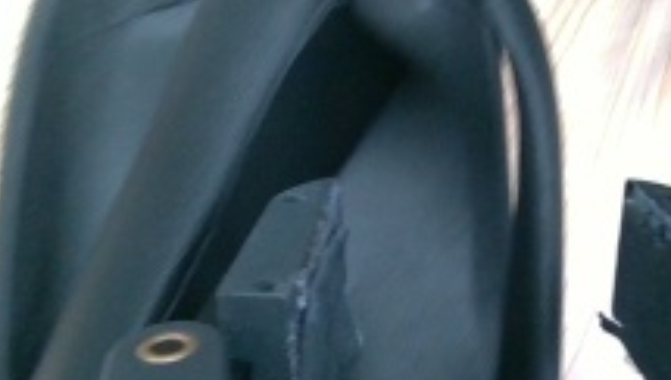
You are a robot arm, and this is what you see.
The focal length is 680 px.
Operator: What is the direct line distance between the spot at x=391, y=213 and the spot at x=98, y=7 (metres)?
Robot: 0.093
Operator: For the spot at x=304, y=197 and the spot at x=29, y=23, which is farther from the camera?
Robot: spot at x=29, y=23
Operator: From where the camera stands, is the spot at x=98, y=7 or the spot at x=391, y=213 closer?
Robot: spot at x=391, y=213
